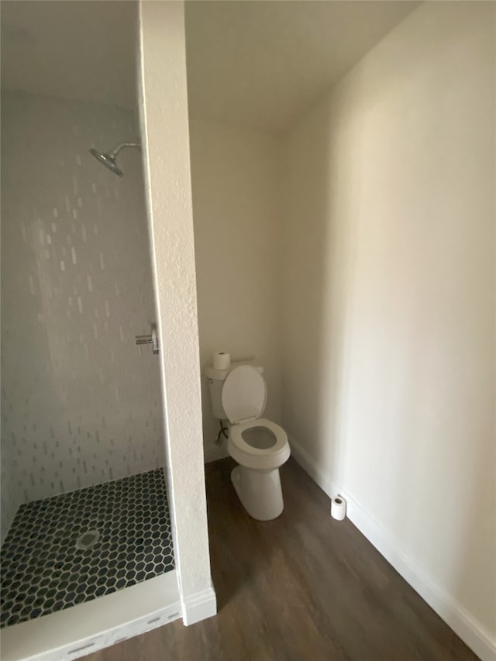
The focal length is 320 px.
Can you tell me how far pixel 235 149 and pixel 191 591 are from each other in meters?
2.37

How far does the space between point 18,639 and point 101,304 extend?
1.50m

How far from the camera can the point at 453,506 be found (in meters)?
1.22

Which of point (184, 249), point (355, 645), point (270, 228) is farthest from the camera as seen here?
point (270, 228)

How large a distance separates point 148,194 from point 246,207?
1.14m

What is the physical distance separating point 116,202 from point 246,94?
930mm

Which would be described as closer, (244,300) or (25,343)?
(25,343)

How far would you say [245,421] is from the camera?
209 cm

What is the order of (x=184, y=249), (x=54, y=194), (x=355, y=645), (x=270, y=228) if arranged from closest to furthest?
1. (x=184, y=249)
2. (x=355, y=645)
3. (x=54, y=194)
4. (x=270, y=228)

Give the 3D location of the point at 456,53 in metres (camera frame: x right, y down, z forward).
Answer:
(0.70, -0.93, 1.06)

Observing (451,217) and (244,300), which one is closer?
(451,217)

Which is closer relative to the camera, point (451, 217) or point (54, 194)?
point (451, 217)

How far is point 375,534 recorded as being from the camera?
5.29ft

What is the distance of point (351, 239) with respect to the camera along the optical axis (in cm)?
161

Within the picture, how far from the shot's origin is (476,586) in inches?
45.8

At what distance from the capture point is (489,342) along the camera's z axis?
105 centimetres

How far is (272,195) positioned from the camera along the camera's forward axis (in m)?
2.21

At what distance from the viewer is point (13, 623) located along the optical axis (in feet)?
4.14

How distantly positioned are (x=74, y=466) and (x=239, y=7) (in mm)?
2428

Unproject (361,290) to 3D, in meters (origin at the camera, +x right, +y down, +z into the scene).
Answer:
(0.57, -0.20, 1.58)

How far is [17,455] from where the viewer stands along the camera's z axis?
1.82m

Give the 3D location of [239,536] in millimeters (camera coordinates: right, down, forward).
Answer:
(-44, 1118, 1712)

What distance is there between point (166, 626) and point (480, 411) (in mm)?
1476
